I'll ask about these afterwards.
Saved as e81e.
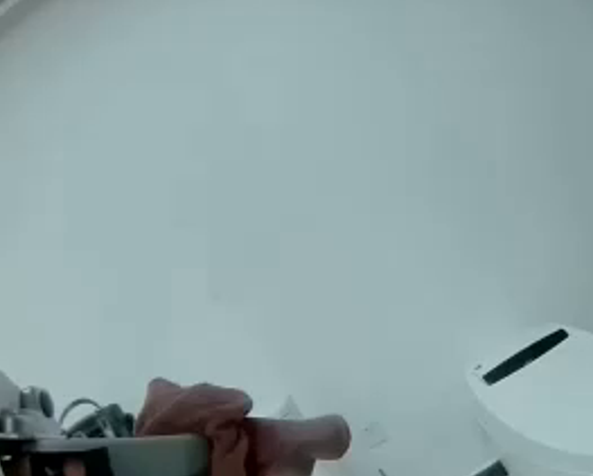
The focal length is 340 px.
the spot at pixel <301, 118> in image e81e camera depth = 111 centimeters
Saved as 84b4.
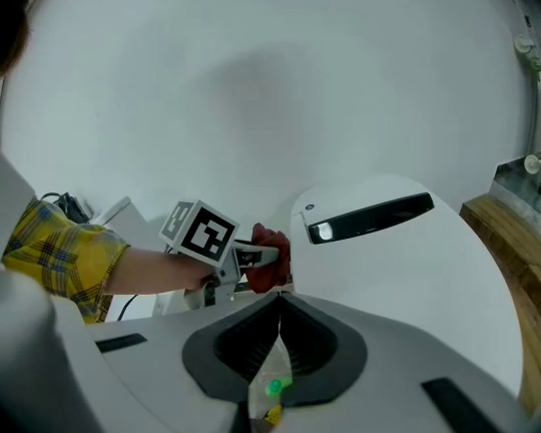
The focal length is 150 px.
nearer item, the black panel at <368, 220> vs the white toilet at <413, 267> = the white toilet
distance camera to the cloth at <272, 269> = 28 centimeters
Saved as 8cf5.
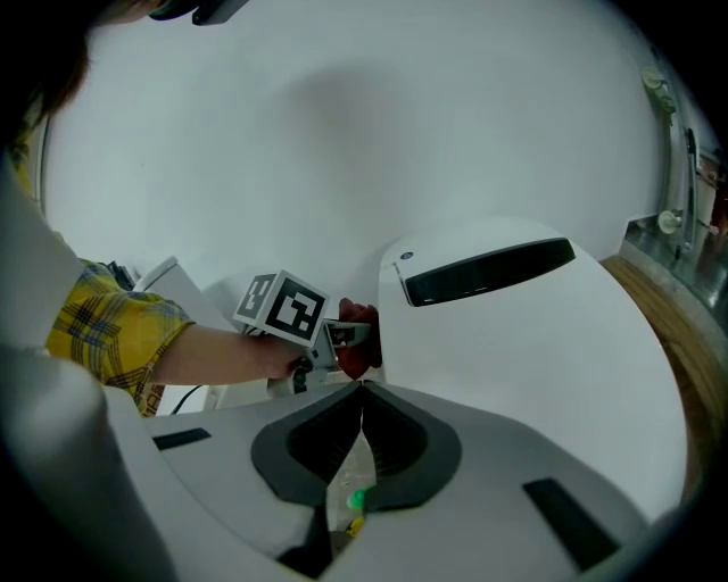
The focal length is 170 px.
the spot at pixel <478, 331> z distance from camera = 16 centimeters
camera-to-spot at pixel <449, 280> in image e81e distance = 98 centimeters
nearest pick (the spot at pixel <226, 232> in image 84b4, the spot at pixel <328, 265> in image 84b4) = the spot at pixel <226, 232> in image 84b4
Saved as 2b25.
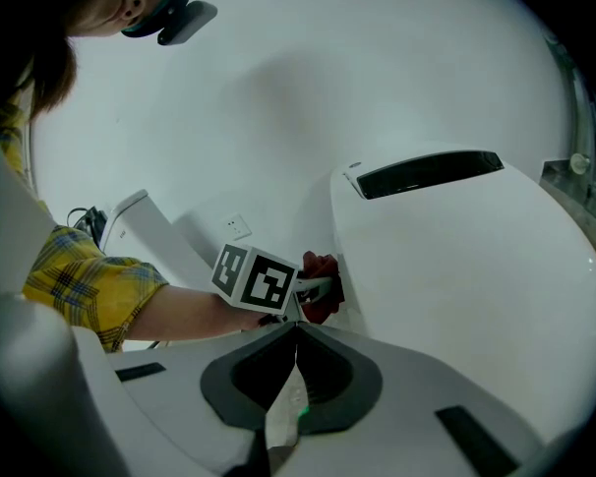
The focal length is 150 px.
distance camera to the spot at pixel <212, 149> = 35 centimeters
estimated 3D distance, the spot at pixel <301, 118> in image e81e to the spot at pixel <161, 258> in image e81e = 58 centimeters
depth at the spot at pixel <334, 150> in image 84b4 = 39 centimeters
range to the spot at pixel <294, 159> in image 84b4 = 42 centimeters
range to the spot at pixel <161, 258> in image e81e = 111 centimeters
